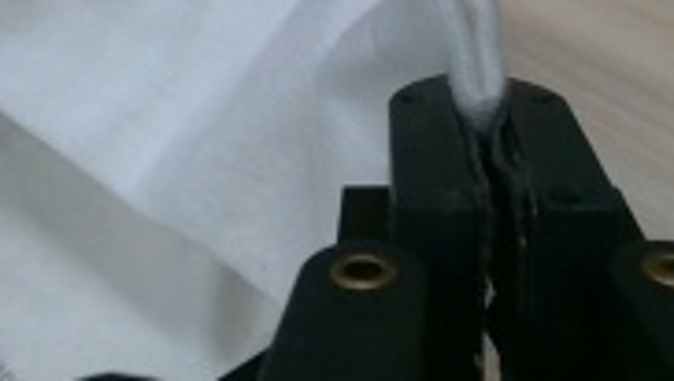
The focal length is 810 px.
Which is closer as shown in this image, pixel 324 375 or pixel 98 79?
pixel 324 375

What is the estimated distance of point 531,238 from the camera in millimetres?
74

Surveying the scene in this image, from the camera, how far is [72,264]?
20.3 cm

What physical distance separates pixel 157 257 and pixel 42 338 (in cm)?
3.1

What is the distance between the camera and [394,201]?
7.8cm

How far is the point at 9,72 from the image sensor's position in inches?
6.78

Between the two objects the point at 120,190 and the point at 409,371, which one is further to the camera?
the point at 120,190

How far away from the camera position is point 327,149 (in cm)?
13.4

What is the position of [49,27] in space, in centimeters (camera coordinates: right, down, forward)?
(-6.2, -3.6, 17.6)

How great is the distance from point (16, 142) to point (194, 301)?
0.072 meters

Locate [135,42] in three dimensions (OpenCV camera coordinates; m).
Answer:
(-0.043, -0.032, 0.174)

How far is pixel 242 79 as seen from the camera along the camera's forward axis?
165 millimetres

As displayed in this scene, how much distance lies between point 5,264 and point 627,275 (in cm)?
17.4

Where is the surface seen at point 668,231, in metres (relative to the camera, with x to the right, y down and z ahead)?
(0.073, 0.009, 0.174)

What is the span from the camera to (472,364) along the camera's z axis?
7.9 cm

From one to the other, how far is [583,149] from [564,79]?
11.8cm

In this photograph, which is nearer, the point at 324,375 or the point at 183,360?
the point at 324,375

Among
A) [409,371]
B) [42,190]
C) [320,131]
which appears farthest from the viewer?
[42,190]

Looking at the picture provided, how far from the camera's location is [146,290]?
196 mm

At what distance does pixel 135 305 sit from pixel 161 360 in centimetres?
1.5

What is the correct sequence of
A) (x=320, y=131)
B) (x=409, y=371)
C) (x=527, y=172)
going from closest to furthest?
1. (x=409, y=371)
2. (x=527, y=172)
3. (x=320, y=131)

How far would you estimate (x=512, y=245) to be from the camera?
79 millimetres

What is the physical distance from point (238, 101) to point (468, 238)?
9.3 cm
